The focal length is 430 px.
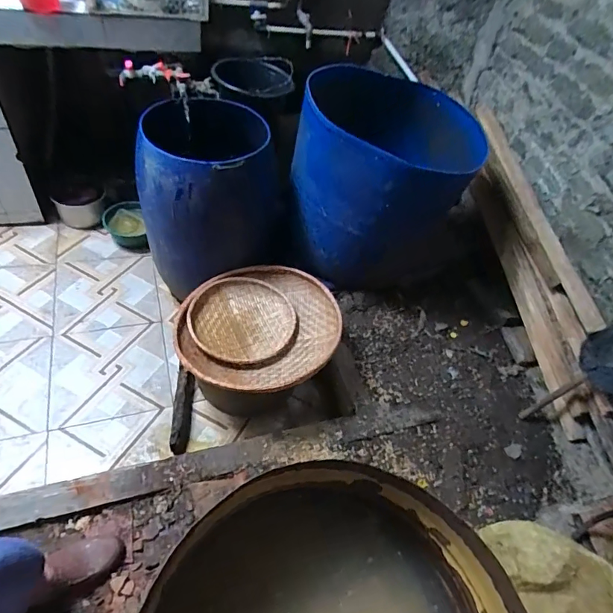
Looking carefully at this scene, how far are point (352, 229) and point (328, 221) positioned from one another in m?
0.091

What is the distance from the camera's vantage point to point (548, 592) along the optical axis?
117.0cm

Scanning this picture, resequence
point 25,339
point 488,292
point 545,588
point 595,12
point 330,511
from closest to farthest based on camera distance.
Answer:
point 330,511 < point 545,588 < point 595,12 < point 25,339 < point 488,292

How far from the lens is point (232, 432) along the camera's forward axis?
152.9 centimetres

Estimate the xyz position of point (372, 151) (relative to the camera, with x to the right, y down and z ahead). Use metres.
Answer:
(0.197, -0.462, 1.278)

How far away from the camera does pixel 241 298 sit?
161.2 cm

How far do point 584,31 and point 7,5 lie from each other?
5.999 ft

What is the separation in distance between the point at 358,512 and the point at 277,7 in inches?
87.32

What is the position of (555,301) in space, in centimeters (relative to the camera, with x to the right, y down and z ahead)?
(92.1, -1.8, 158.1)

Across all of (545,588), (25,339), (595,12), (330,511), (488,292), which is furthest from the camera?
(488,292)

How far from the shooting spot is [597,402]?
4.761ft

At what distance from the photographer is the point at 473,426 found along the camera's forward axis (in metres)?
1.505

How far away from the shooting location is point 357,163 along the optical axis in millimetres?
1340

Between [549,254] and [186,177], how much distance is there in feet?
4.372

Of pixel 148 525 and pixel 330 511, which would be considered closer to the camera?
pixel 330 511

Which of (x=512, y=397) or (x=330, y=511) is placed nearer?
(x=330, y=511)

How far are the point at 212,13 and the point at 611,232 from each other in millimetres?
1766

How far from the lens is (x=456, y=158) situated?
146.4cm

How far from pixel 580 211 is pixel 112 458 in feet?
5.881

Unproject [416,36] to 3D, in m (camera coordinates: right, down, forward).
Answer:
(0.554, -1.358, 2.156)

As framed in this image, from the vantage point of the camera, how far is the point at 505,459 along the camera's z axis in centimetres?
146.0

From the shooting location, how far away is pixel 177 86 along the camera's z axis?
5.156 ft

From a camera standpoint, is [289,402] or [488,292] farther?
[488,292]
